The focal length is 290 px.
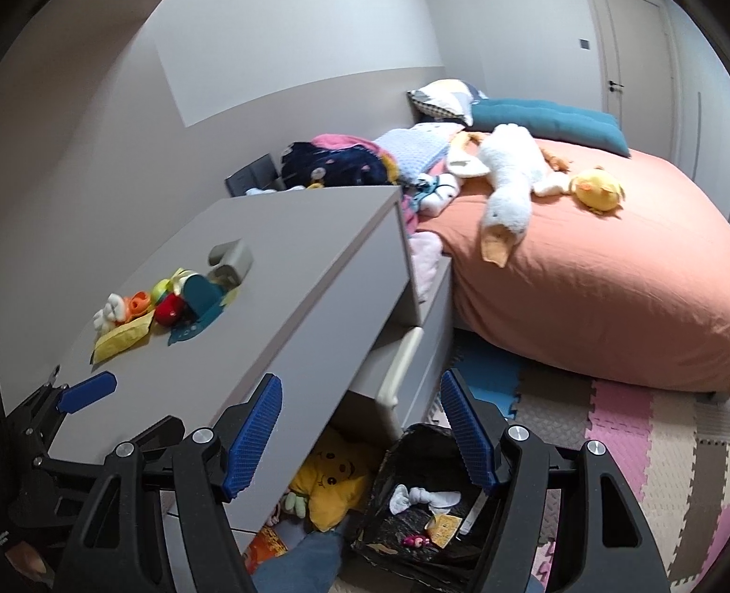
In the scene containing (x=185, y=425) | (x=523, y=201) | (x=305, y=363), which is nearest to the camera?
(x=185, y=425)

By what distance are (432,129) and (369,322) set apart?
1.381 meters

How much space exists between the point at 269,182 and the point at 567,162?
4.040 feet

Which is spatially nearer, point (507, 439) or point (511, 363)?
point (507, 439)

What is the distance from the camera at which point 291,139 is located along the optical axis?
0.811m

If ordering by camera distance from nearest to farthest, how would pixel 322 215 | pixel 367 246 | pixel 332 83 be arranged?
pixel 367 246 → pixel 322 215 → pixel 332 83

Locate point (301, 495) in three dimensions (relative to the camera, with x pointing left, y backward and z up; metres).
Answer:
(0.184, -0.686, -0.578)

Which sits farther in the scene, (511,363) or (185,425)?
(511,363)

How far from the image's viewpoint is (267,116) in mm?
708

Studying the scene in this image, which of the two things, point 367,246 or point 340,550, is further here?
point 340,550

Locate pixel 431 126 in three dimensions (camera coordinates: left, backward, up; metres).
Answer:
(-0.377, -1.414, 0.966)

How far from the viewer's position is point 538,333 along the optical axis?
772 mm

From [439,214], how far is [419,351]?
17.30 inches

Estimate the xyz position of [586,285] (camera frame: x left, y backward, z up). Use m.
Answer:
(-0.589, -0.608, 0.034)

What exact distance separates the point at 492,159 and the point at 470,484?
3.420 ft

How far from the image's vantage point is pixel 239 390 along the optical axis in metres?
0.217

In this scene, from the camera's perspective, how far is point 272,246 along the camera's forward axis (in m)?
0.369

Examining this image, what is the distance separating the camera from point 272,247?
36.7 cm

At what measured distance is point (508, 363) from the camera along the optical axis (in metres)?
0.935

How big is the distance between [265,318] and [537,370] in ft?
3.167

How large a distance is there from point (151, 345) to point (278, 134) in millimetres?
737

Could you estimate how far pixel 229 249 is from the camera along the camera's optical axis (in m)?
0.326

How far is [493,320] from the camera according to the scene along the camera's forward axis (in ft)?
2.739
